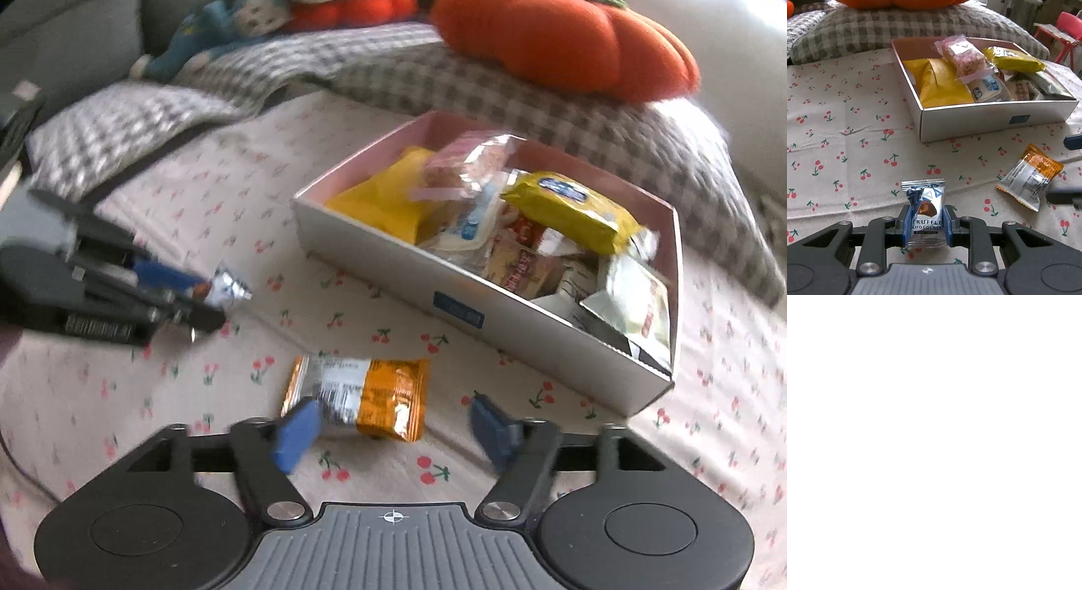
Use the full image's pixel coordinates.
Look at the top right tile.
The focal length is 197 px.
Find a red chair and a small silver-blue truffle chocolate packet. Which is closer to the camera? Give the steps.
Red chair: pixel (1067, 29), depth ≈ 102.0 cm
Small silver-blue truffle chocolate packet: pixel (924, 211), depth ≈ 14.5 cm
Comparison: 14.5 < 102.0
Closer to the camera: small silver-blue truffle chocolate packet
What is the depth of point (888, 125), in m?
0.225
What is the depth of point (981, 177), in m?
0.194
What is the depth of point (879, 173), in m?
0.189
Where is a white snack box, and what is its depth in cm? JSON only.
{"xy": [996, 119], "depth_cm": 20.7}
